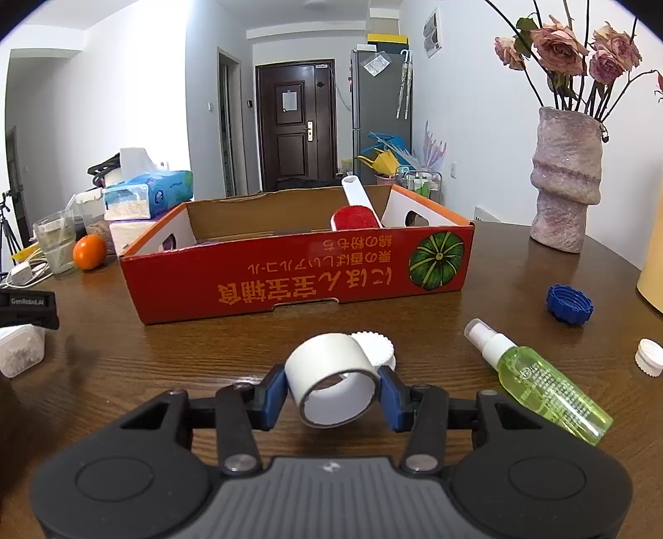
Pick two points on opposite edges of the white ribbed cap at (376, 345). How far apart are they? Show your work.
Real size ≈ 3.5 cm
Edges: (365, 330), (394, 370)
Apparent size = √((394 - 365)² + (370 - 330)²) = 49 px
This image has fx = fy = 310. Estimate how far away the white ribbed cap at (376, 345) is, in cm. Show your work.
Distance = focal length · real size / apparent size = 310 · 3.5 / 49 = 22.1 cm
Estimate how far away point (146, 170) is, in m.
0.403
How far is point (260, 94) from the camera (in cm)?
376.5
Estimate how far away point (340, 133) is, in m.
4.074
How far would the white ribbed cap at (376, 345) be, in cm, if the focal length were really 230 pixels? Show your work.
Distance = focal length · real size / apparent size = 230 · 3.5 / 49 = 16.4 cm
